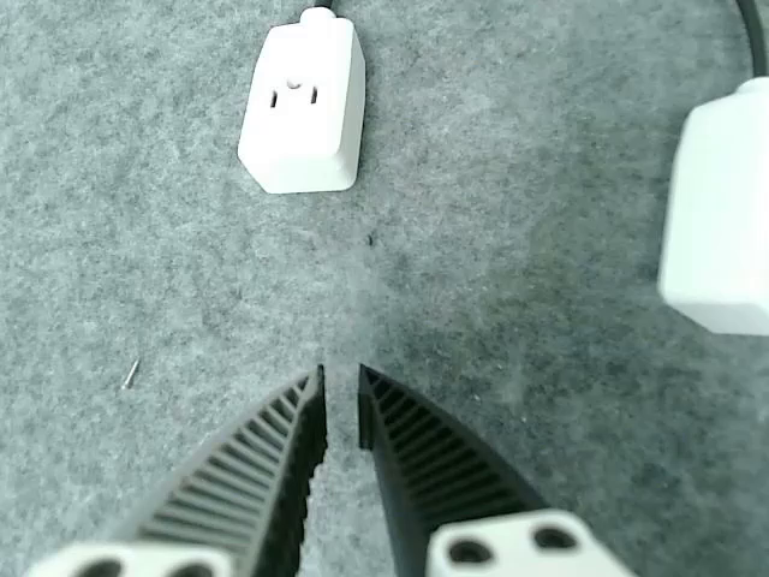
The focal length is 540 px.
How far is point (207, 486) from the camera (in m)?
0.09
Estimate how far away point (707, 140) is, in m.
0.12
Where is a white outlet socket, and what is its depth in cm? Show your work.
Position in the image: (303, 108)
Edge pixels: (249, 94), (365, 108)
Apparent size = sqrt((365 - 249)^2 + (108 - 94)^2) = 117 px
Physical size: about 3.3 cm
Distance = focal length * physical size / apparent size = 540 * 3.3 / 117 = 15.2 cm
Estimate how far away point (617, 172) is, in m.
0.15
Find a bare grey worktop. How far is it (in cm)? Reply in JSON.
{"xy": [145, 266], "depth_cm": 17.6}
